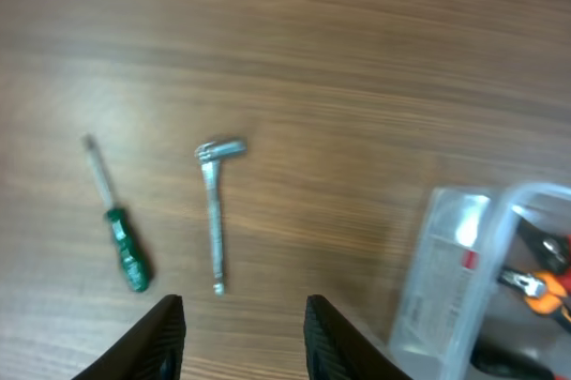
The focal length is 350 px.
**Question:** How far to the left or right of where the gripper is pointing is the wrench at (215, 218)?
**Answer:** Left by 1.1 inches.

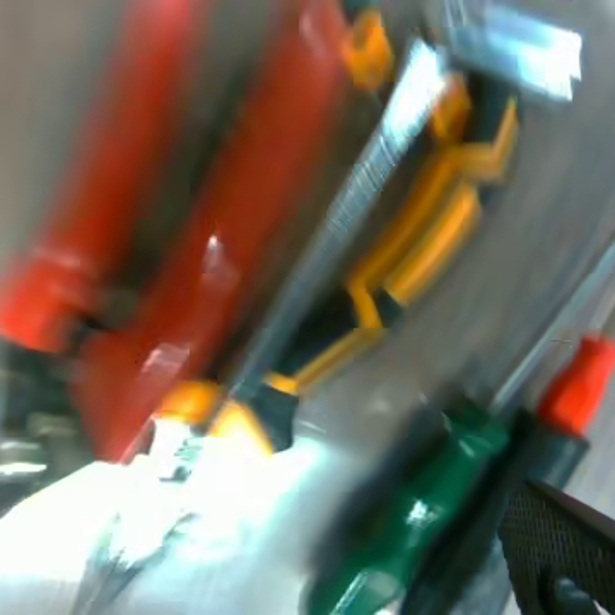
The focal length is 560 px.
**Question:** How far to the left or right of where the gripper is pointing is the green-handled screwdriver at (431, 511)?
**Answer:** Right by 1.9 inches.

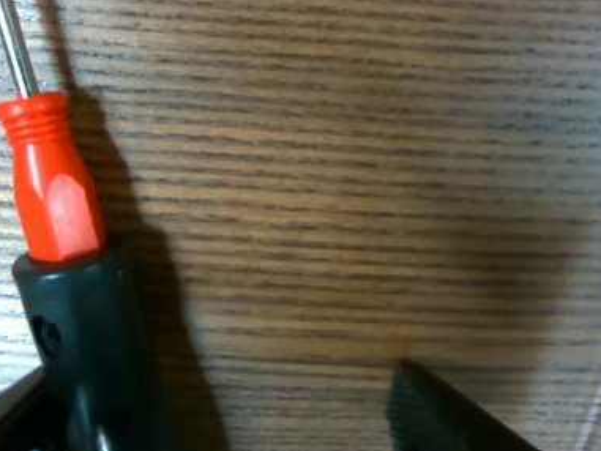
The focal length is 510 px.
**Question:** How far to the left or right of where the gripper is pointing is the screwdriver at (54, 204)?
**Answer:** Left by 1.0 inches.

